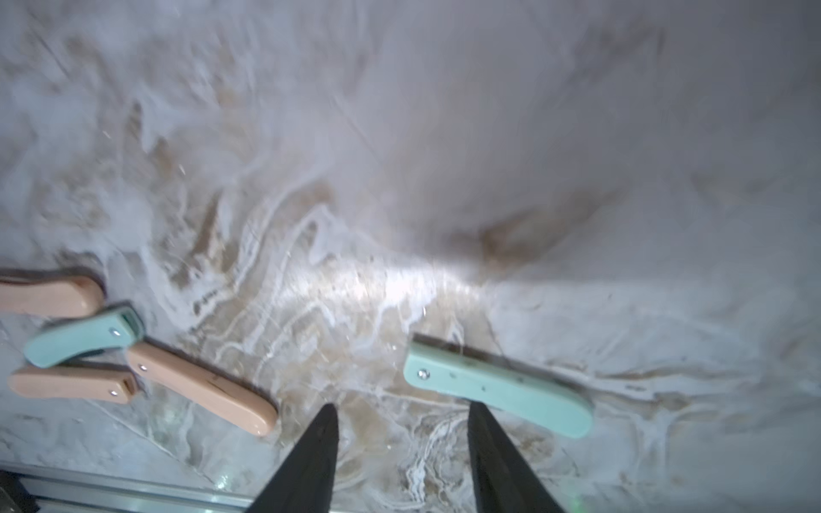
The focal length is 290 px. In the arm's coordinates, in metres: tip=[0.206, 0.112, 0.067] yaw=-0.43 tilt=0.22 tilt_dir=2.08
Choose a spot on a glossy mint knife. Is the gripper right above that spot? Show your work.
Glossy mint knife: pixel (443, 371)
Where the gripper would land: (425, 324)
Offset right in the picture: about 0.011 m
Offset up in the picture: about -0.018 m
Picture right, in the arm's axes = (cos(yaw), sin(yaw)) = (cos(-0.43), sin(-0.43)) = (0.909, -0.417)
Picture up, in the arm's axes = (-sin(yaw), cos(yaw)) = (0.417, 0.909)
Move = offset right * picture right + offset up * picture up = 0.011 * (0.909, -0.417) + (-0.018) * (0.417, 0.909) = (0.002, -0.021) m
Target = tip + move = (0.206, 0.112) + (0.002, -0.021) = (0.208, 0.091) m
Length of the move = sqrt(0.002^2 + (-0.021)^2) = 0.021 m
Lined up (within 0.02 m)? 0.021 >= 0.02, so no
